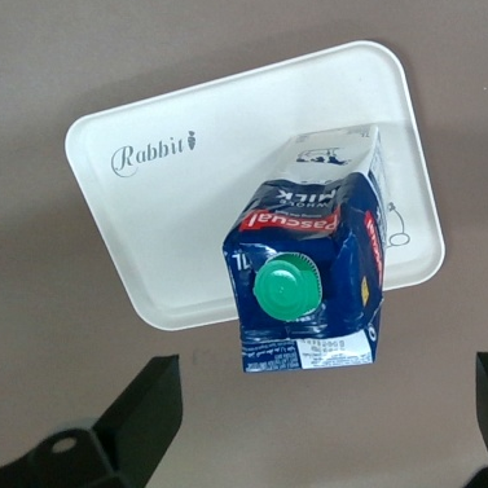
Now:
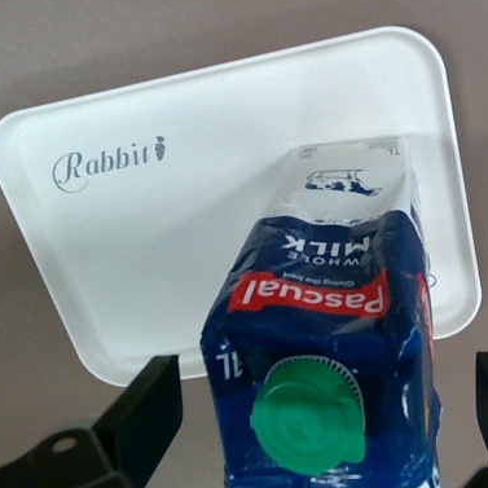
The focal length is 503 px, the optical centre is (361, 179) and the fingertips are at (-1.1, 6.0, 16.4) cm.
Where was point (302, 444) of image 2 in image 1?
[283, 302]
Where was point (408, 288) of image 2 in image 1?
[354, 215]
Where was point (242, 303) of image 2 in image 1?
[248, 226]
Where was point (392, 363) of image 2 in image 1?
[336, 252]
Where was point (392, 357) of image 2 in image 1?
[337, 249]
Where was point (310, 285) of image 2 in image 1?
[292, 217]
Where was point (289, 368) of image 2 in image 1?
[276, 260]
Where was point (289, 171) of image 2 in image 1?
[287, 152]
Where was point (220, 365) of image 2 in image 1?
[235, 261]
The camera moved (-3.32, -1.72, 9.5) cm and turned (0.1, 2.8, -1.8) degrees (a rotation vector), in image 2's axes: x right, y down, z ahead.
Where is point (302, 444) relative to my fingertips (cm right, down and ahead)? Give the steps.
Same point in image 1: (283, 302)
Lens distortion: small
Corrected for the turn = (283, 302) rotated by (-0.1, -2.8, 1.8) degrees = (254, 301)
Shift in y = 301 − 444 = -143 px
Pixels from centre = 301 − 179 = 122 px
Depth = (focal length × move down − pixels from centre × move ahead) / shift = (503 × (-1.72) − 122 × 9.5) / (-143) = (-865.16 − 1159) / (-143) = -2024.16 / (-143) = 14.2 cm
Right of the camera = (x − centre x) × depth / focal length = (302 − 361) × 14.2 / 503 = -1.7 cm
Down from the camera = (y − centre y) × depth / focal length = (444 − 179) × 14.2 / 503 = 7.5 cm
From the fingertips = (right, down, depth) − fingertips = (-1.7, 7.5, 14.2) − (-1.1, 6.0, 16.4) = (-0.6, 1.5, -2.2) cm
Between the fingers? maybe
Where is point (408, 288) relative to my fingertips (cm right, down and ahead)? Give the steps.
Same point in image 1: (354, 215)
Lens distortion: small
Corrected for the turn = (354, 215) rotated by (-0.1, -2.8, 1.8) degrees = (328, 215)
Shift in x = 328 − 408 = -80 px
Pixels from centre = 328 − 361 = -33 px
Depth = (focal length × move right − pixels from centre × move ahead) / shift = (503 × (-3.32) − (-33) × 9.5) / (-80) = (-1669.96 − (-313.5)) / (-80) = -1356.46 / (-80) = 17.0 cm
Right of the camera = (x − centre x) × depth / focal length = (408 − 361) × 17.0 / 503 = 1.6 cm
Down from the camera = (y − centre y) × depth / focal length = (288 − 179) × 17.0 / 503 = 3.7 cm
From the fingertips = (right, down, depth) − fingertips = (1.6, 3.7, 17.0) − (-1.1, 6.0, 16.4) = (2.7, -2.3, 0.6) cm
Between the fingers? no
